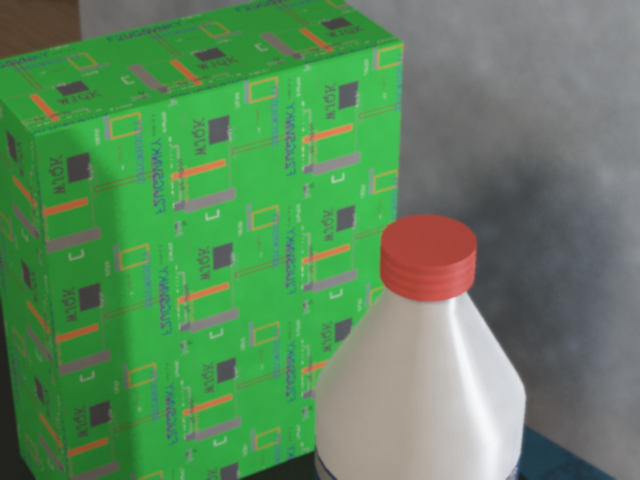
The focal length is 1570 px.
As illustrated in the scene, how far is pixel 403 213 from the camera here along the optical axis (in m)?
1.421

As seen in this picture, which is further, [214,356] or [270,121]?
[214,356]

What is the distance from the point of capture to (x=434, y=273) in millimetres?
479

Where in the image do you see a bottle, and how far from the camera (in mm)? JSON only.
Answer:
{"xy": [420, 372], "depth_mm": 492}

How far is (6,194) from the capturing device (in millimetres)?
605

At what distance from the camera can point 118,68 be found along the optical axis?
59.6 cm

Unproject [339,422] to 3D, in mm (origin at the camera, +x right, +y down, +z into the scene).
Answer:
(6, 59, 505)

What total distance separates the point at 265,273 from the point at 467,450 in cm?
16.8

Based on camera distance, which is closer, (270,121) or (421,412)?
(421,412)

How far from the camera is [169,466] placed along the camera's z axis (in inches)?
26.16

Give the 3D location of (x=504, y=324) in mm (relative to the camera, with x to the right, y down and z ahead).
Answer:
(162, 74, 1379)

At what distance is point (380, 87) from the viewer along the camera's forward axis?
0.624 metres

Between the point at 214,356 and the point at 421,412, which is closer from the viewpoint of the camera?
the point at 421,412

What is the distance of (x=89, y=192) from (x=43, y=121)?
0.033 metres

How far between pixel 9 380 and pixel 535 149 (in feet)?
2.066

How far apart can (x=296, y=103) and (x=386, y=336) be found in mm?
141

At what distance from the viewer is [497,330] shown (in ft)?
4.557

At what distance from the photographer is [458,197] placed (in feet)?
4.461
